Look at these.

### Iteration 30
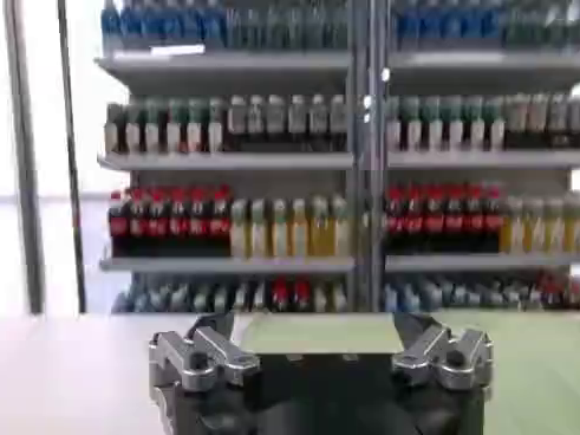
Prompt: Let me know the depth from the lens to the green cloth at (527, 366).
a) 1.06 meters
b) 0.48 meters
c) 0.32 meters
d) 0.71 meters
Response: b

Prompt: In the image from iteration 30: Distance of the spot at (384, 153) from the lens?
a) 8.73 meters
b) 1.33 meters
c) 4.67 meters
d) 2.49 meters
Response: b


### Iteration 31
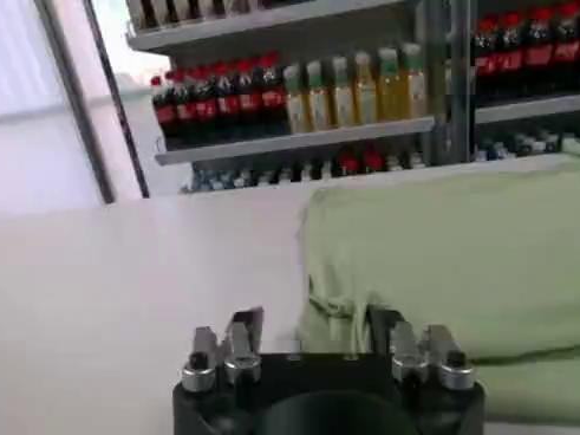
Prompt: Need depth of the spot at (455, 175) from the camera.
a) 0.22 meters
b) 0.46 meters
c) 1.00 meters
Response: b

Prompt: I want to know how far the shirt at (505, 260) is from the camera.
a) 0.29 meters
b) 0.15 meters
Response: a

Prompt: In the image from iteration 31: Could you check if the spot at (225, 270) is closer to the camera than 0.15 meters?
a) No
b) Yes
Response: a

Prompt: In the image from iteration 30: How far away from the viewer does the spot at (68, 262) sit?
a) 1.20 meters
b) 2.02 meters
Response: b

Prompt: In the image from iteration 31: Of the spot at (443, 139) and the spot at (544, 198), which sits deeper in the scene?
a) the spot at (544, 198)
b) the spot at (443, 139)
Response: b

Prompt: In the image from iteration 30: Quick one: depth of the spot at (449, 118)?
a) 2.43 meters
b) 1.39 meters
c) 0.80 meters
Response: b

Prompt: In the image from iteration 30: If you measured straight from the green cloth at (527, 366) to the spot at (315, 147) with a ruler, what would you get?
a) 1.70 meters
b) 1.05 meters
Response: b

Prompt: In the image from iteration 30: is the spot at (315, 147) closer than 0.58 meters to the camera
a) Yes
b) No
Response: b

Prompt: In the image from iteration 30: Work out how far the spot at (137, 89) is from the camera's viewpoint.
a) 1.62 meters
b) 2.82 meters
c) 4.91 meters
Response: a

